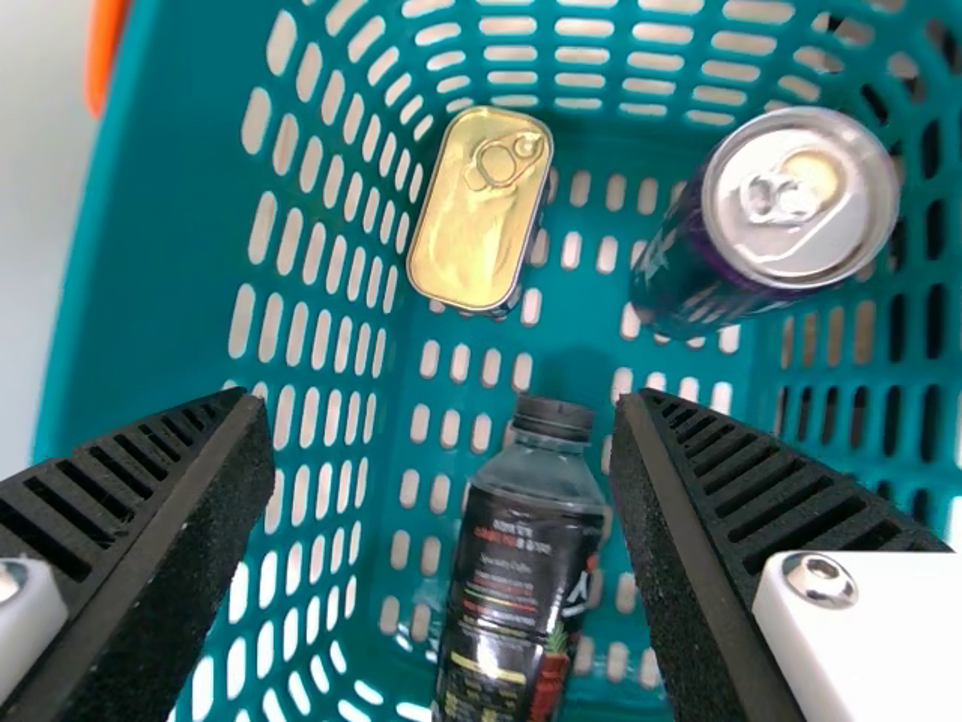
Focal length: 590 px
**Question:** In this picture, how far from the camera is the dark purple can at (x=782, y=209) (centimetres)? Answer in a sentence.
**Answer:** In camera coordinates, the dark purple can at (x=782, y=209) has a depth of 17 centimetres.

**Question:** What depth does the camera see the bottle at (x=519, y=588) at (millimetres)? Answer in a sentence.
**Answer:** From the viewpoint of this photo, the bottle at (x=519, y=588) is 255 millimetres away.

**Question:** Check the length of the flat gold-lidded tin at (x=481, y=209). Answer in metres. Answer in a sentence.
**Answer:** In real life, the flat gold-lidded tin at (x=481, y=209) is about 0.10 metres long.

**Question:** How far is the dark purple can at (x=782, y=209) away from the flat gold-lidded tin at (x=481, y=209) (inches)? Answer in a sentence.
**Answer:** Measured in 3D, the distance from the dark purple can at (x=782, y=209) to the flat gold-lidded tin at (x=481, y=209) is 6 inches.

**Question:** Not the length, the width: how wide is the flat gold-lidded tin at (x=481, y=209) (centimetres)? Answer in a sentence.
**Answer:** Edge to edge, the flat gold-lidded tin at (x=481, y=209) spans 6 centimetres.

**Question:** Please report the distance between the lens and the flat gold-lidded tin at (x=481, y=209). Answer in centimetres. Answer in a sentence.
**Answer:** Seen from the camera, the flat gold-lidded tin at (x=481, y=209) lies at a depth of 29 centimetres.

